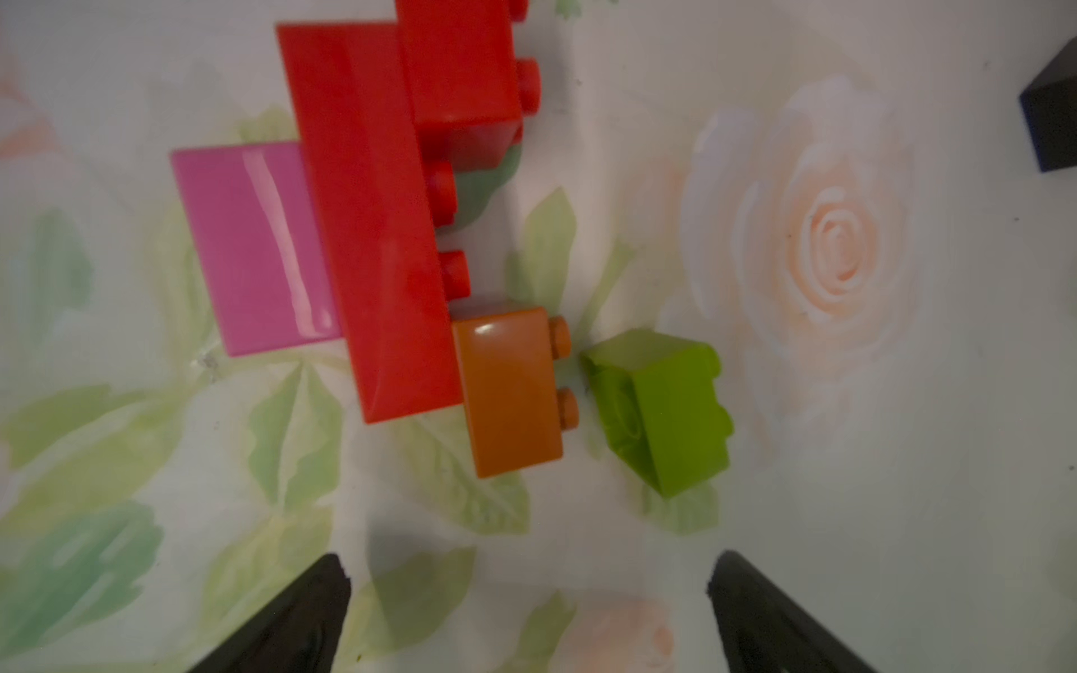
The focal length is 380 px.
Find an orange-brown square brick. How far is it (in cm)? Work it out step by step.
Location: (506, 385)
Edges: (464, 399), (555, 385)
Size in the image = √((555 - 464)² + (399 - 385)²) = 92 px
Physical size ≈ 2.0 cm
Depth = focal length × physical size / size in the image = 380 × 2.0 / 92 = 8.3 cm
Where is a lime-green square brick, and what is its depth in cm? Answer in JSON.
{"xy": [663, 408], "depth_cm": 8.9}
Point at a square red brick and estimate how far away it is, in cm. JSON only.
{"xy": [460, 76], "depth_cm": 7.2}
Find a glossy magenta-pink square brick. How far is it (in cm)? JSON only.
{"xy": [250, 244], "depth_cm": 7.0}
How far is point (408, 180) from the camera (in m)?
0.072
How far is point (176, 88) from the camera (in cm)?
8.5
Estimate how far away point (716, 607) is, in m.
0.092
